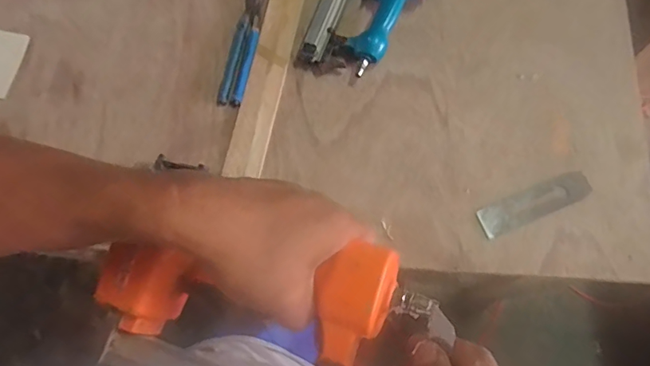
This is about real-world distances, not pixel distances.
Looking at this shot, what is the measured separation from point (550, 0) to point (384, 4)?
0.28 m

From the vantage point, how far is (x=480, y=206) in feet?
2.13

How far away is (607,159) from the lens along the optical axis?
640 millimetres

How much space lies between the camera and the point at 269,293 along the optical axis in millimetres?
258

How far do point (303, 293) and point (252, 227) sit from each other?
0.05 m

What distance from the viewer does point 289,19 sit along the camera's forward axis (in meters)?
0.77

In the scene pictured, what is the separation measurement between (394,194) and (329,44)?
26.5cm

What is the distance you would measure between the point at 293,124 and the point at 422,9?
0.29 metres

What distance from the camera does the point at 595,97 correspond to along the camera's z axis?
0.66m

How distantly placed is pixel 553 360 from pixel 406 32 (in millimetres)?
1146

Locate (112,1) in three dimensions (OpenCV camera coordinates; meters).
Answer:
(-0.349, -0.302, 0.780)

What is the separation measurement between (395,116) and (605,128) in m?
0.31

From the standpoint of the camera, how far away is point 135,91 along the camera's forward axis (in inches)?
30.39

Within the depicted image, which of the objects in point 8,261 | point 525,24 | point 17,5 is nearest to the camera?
point 525,24

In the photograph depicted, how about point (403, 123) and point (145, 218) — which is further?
point (403, 123)

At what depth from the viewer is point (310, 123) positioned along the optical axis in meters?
0.71

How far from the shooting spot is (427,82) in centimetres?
70.7

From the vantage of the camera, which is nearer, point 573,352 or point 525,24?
point 525,24

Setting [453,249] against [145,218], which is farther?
[453,249]

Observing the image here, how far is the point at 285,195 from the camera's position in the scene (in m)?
0.28

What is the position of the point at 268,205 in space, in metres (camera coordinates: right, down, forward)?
(-0.032, 0.013, 0.271)

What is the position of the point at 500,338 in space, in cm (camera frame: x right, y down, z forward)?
(48.3, 42.6, 124.4)

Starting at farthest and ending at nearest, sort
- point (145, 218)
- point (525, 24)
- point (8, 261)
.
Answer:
point (8, 261)
point (525, 24)
point (145, 218)
